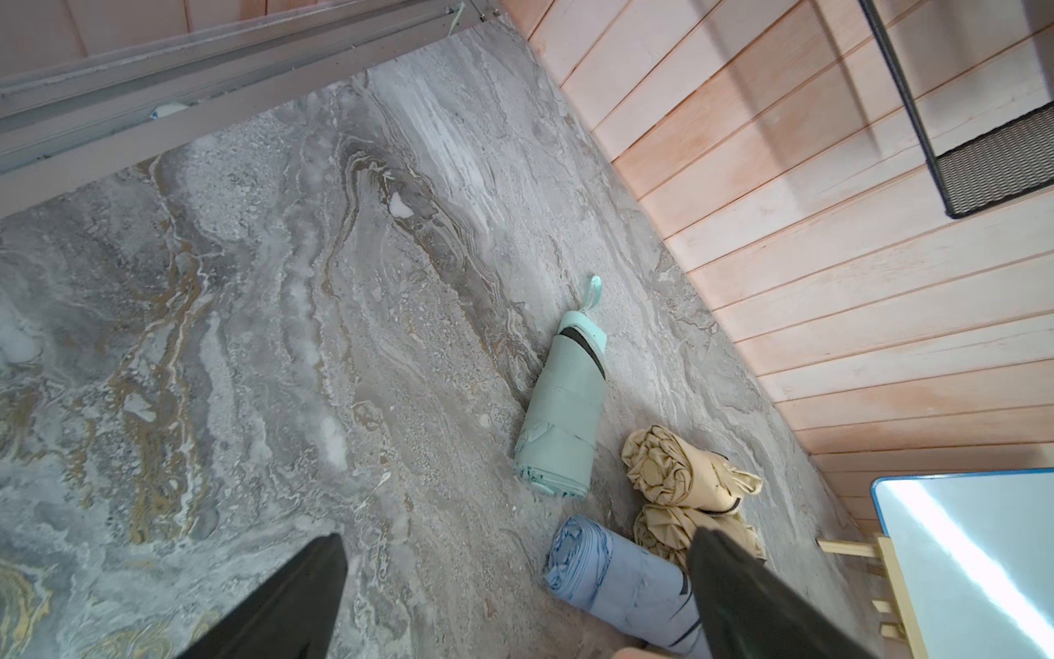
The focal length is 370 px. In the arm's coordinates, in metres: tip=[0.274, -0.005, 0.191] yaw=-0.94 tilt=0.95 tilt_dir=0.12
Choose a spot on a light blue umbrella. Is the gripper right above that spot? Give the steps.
Light blue umbrella: pixel (622, 575)
Going straight down, the gripper lands at: (356, 500)
Gap right in the image ≈ 0.181 m
Gap up in the image ≈ -0.053 m
Image right, in the arm's axes = (cos(yaw), sin(yaw)) = (cos(-0.94), sin(-0.94)) = (0.590, -0.808)
Image up, in the arm's axes = (-sin(yaw), cos(yaw)) = (0.808, 0.590)
Move = gap right · image right + gap up · image up = 0.181 · (0.590, -0.808) + (-0.053) · (0.808, 0.590) = (0.064, -0.178) m
Target = tip + move = (0.274, -0.005) + (0.064, -0.178) = (0.338, -0.183) m
Length of the move = √(0.064² + (-0.178)²) = 0.189 m
Lined up (within 0.02 m)? 0.189 ≥ 0.02, so no
